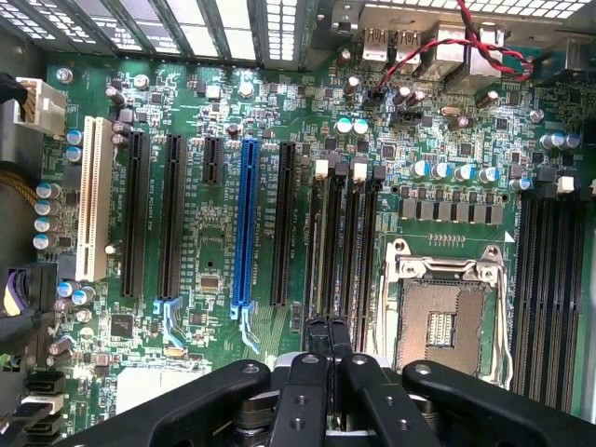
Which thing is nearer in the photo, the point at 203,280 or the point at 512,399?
the point at 512,399

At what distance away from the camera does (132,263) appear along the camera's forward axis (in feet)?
0.641

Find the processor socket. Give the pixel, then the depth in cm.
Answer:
(443,321), 21.3 cm

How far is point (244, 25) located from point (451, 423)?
172 mm

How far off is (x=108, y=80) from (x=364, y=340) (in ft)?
0.672

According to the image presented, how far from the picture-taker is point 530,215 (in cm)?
21.3

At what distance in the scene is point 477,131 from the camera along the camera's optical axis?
0.700ft

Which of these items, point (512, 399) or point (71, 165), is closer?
point (512, 399)

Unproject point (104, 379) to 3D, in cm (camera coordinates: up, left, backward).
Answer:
(-8.6, 10.9, -20.5)

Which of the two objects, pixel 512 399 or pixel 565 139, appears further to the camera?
pixel 565 139

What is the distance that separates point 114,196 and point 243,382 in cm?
15.1

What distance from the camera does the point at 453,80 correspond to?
0.663 ft

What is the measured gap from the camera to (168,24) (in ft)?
0.551

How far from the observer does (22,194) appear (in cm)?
19.3

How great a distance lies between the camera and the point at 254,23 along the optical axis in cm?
16.0

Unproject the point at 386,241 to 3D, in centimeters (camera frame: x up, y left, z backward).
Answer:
(-0.8, -5.1, -21.2)

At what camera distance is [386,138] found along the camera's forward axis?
0.211 m

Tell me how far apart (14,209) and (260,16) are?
0.160m
